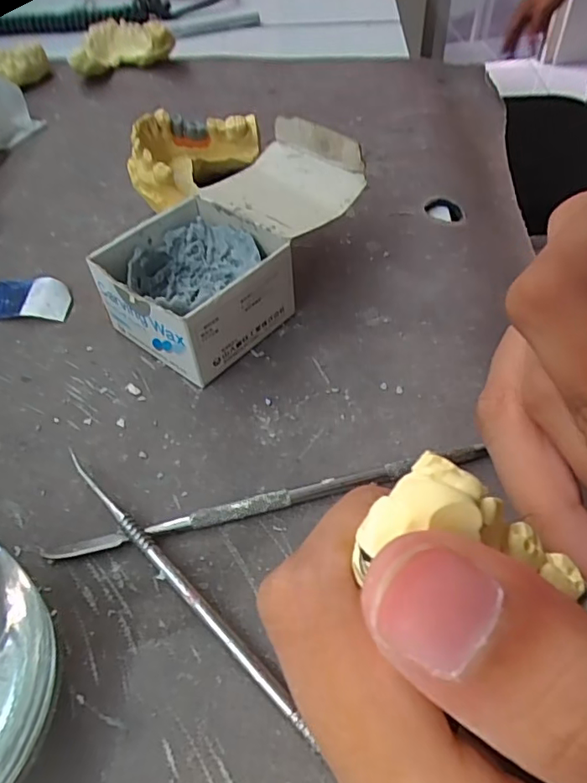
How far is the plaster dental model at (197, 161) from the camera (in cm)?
27.1
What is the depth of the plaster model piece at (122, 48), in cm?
39.1
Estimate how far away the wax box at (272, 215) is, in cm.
21.7
